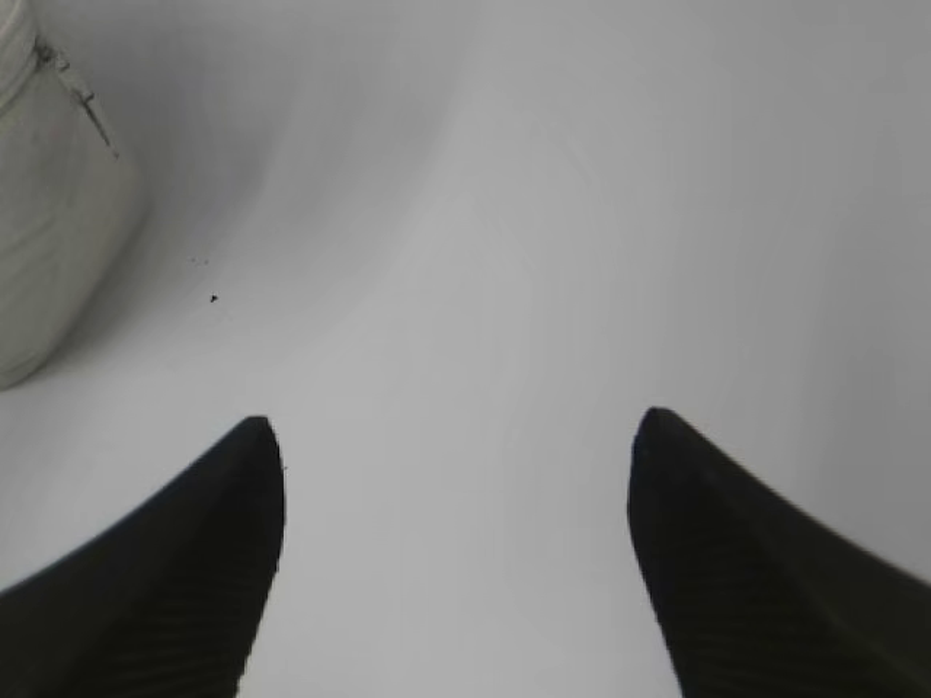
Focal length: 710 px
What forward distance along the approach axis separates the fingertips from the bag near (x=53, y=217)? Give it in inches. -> 6.5 in
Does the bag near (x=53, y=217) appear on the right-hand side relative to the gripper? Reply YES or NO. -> NO
